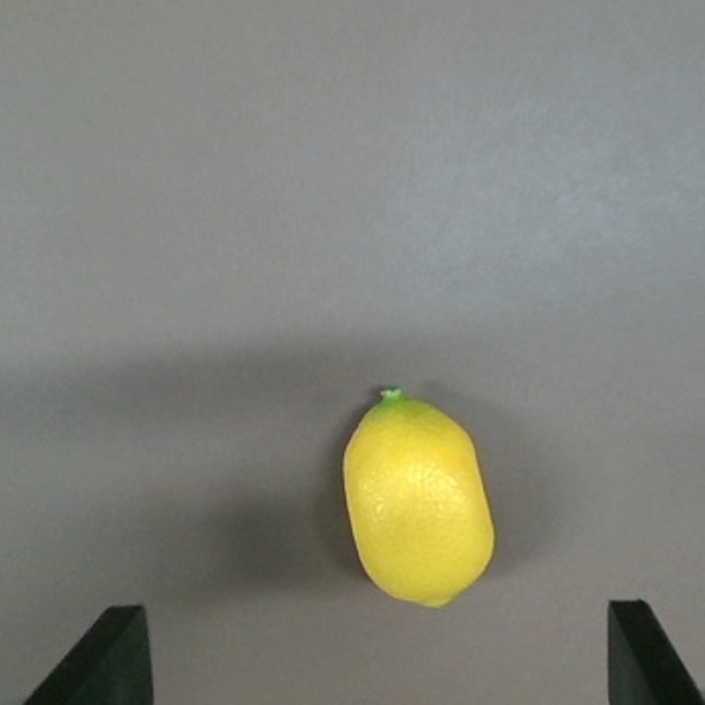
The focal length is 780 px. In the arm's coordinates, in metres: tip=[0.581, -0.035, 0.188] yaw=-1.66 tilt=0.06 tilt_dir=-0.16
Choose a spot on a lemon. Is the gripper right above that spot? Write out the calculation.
Lemon: pixel (411, 472)
Where the gripper would land: (398, 465)
Offset right in the image ≈ 0.004 m
Offset up in the image ≈ -0.003 m
Image right, in the arm's axes = (cos(yaw), sin(yaw)) = (cos(-1.66), sin(-1.66)) = (-0.089, -0.996)
Image up, in the arm's axes = (-sin(yaw), cos(yaw)) = (0.996, -0.089)
Move = offset right · image right + offset up · image up = 0.004 · (-0.089, -0.996) + (-0.003) · (0.996, -0.089) = (-0.003, -0.004) m
New position = tip + move = (0.581, -0.035) + (-0.003, -0.004) = (0.578, -0.039) m
Length of the move = √((-0.003)² + (-0.004)²) = 0.005 m
Lined up (within 0.02 m)? 0.005 < 0.02, so yes
